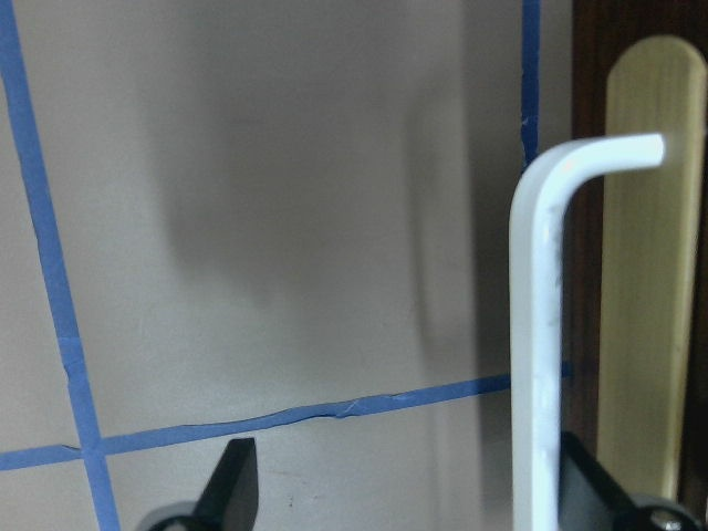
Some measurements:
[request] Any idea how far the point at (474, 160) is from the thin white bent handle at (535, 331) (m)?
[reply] 0.148
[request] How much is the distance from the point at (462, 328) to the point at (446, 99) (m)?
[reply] 0.124
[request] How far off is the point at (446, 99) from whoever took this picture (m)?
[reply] 0.259
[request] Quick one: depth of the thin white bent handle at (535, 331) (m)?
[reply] 0.140
